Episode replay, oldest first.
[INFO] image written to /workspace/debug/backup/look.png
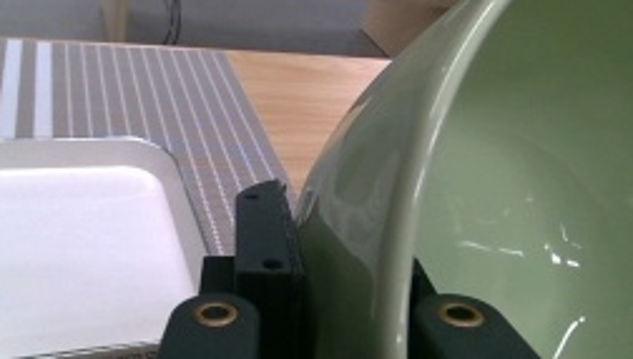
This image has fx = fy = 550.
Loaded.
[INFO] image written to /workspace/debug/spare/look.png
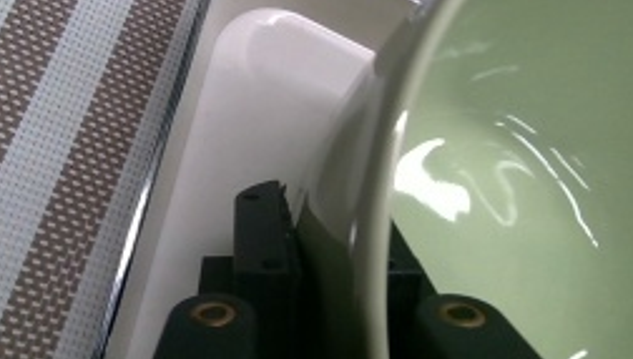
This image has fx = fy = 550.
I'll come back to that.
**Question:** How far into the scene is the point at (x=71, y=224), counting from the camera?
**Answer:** ~4.2 inches

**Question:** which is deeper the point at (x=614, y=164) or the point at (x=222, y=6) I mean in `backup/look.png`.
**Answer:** the point at (x=222, y=6)

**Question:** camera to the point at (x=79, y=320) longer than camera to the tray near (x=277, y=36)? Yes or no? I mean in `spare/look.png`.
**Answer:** no

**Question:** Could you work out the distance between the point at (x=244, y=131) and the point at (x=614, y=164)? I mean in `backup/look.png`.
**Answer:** ~11.9 inches

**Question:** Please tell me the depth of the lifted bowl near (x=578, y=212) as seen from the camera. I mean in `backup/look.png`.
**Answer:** ~5.3 inches

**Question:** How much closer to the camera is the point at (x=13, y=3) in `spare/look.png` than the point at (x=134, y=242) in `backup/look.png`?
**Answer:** 6.8 inches

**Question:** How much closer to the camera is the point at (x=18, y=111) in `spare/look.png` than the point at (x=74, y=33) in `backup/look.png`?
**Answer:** 68.5 inches

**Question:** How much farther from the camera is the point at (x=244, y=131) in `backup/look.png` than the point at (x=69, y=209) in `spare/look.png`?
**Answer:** 11.7 inches

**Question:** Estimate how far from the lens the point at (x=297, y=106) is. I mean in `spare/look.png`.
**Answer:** ~5.6 inches

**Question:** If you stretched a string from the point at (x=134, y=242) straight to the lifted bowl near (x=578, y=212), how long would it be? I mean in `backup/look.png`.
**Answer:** ~8.8 inches

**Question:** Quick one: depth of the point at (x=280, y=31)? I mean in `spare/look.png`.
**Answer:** ~5.7 inches

